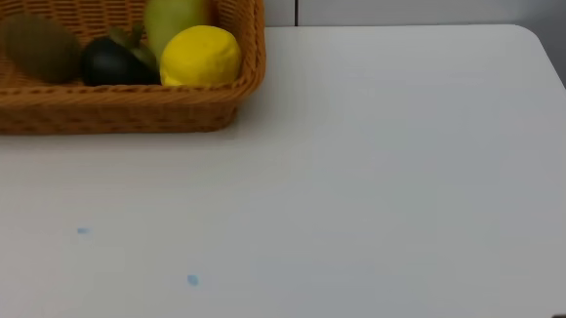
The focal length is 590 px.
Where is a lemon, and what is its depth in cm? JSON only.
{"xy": [202, 55], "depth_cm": 50.7}
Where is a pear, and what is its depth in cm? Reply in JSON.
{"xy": [177, 9], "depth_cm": 54.4}
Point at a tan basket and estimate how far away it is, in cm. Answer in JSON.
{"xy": [90, 4], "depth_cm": 60.9}
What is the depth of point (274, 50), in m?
0.642
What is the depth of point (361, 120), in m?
0.565
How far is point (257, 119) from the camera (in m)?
0.562
